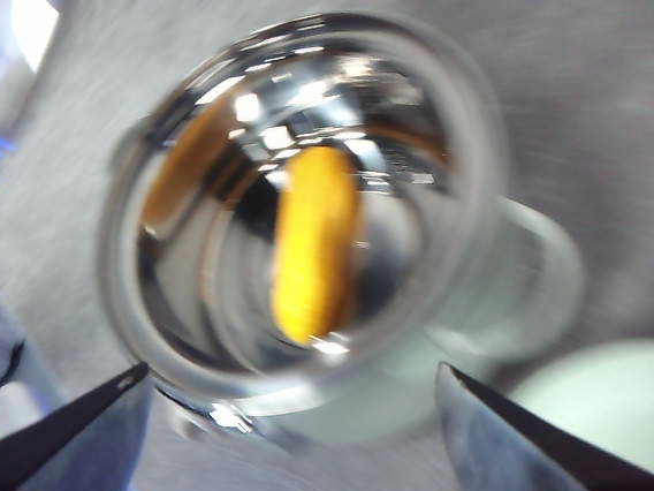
Is the steamer on the left or right of the gripper as seen in the photo?
A: left B: right

A: left

Estimate how much forward motion is left before the fingertips draw level with the steamer.
A: 19.7 cm B: 6.1 cm C: 9.0 cm D: 13.3 cm

A: 19.7 cm

sideways move needed to align with the yellow-orange corn, in centimetres?

right by 1.3 cm

What is the forward (approach-axis) distance from the jaw tips to the yellow-orange corn?
A: 10.0 cm B: 18.3 cm

B: 18.3 cm

